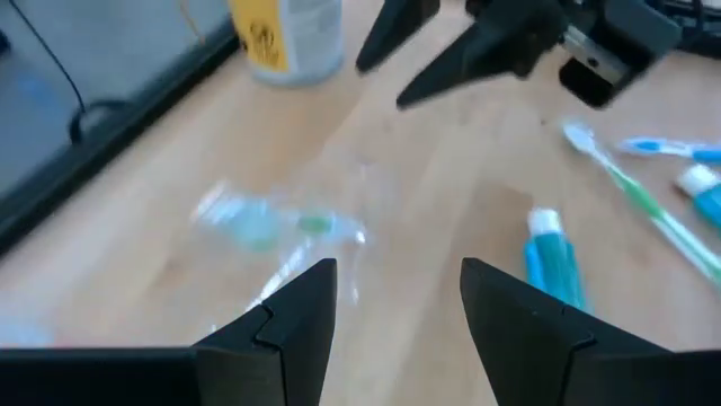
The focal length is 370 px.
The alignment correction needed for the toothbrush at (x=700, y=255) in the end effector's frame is 9.7 in right and 2.9 in down.
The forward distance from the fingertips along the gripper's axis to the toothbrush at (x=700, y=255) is 5.9 in.
